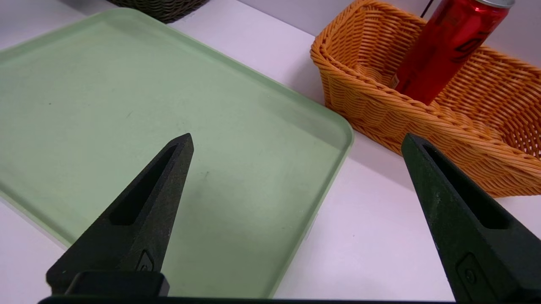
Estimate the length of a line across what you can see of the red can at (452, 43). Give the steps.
Actual size ≈ 5.3 cm
Opposite edges: (427, 22), (468, 57)
Size in pixels = √((468 - 427)² + (57 - 22)²) = 54 px
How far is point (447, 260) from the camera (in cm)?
8.3
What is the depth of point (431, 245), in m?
0.262
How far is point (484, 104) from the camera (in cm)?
36.3
